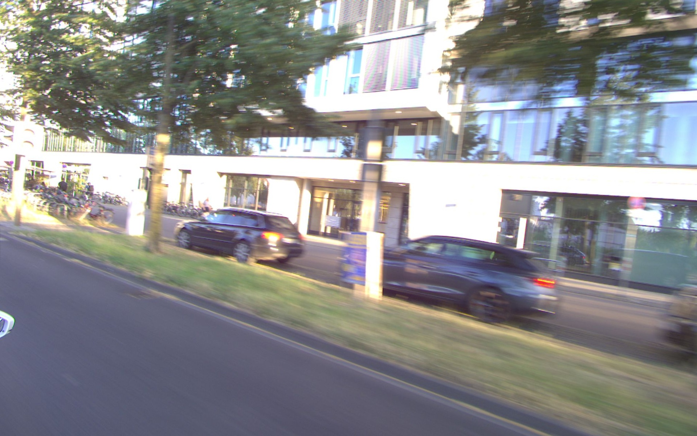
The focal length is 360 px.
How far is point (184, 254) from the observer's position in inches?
367

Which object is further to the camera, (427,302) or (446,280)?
(427,302)

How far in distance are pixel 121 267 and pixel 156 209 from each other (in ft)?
7.33

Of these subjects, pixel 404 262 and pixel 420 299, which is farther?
pixel 420 299

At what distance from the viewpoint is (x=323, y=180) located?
76.7 feet

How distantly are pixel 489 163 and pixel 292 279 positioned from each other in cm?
1339

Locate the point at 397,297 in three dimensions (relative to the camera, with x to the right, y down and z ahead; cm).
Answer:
(105, 148, 788)

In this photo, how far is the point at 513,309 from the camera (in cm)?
630

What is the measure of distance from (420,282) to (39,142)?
42.1 feet

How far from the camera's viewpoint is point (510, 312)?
646cm

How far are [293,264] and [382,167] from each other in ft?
18.6

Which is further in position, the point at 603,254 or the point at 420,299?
the point at 603,254

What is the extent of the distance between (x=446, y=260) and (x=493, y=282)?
3.13ft

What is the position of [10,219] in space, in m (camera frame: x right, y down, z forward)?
(-12.08, -0.29, 12.74)

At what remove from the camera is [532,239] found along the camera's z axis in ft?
54.2

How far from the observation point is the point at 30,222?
13.1 meters

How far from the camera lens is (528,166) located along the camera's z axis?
16307 millimetres

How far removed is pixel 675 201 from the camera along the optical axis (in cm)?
1375

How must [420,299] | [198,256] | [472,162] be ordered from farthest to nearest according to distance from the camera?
1. [472,162]
2. [198,256]
3. [420,299]

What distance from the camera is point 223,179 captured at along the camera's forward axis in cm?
2838

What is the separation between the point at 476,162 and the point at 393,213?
614 cm

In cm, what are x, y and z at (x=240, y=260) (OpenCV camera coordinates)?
(-292, 83, 954)

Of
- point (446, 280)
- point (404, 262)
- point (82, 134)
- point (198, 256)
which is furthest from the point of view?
point (82, 134)
